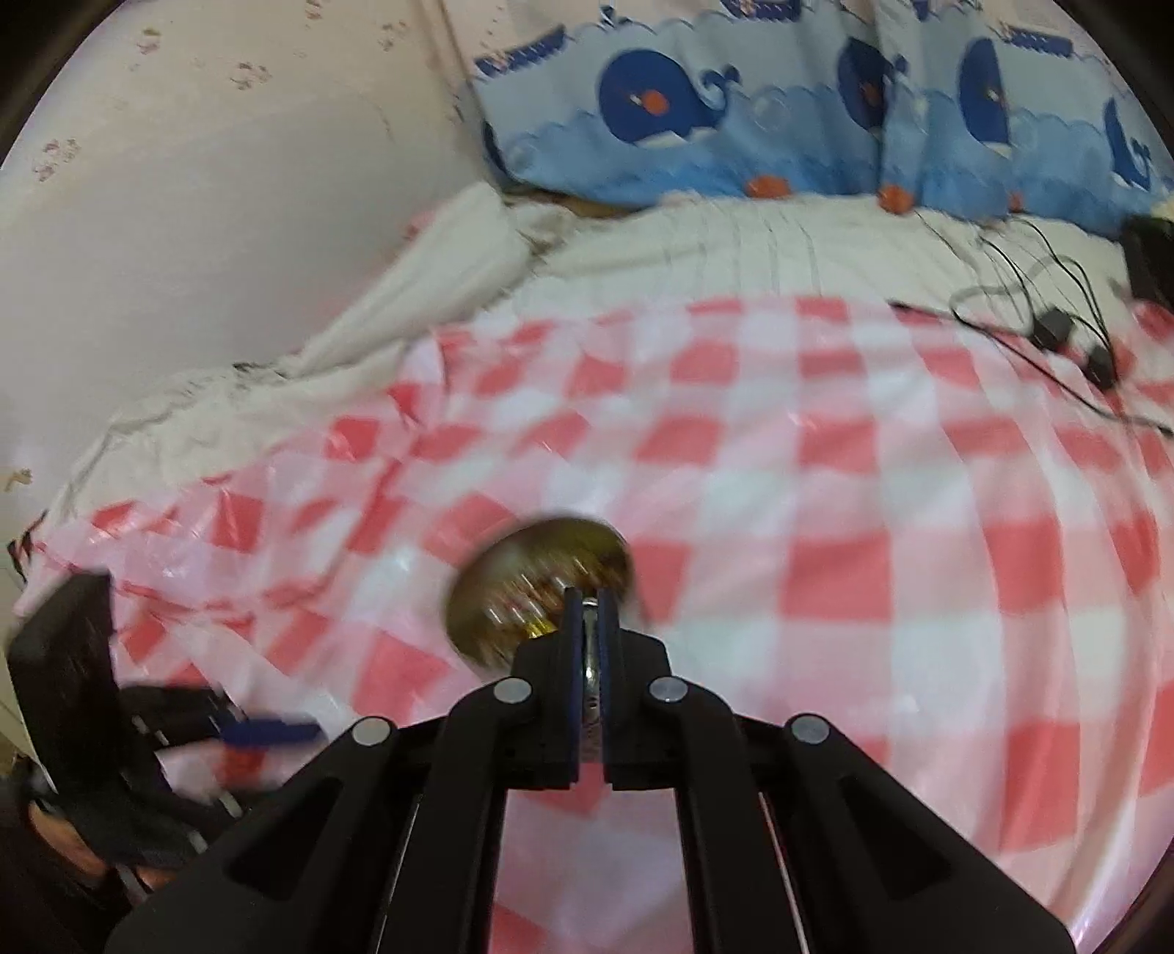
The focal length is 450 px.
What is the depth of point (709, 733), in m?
0.065
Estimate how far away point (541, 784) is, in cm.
6.6
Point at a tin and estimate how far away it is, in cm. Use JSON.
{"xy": [514, 588], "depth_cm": 24.3}
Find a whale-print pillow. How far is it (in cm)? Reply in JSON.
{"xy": [734, 118], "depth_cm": 61.4}
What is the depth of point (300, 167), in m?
0.646
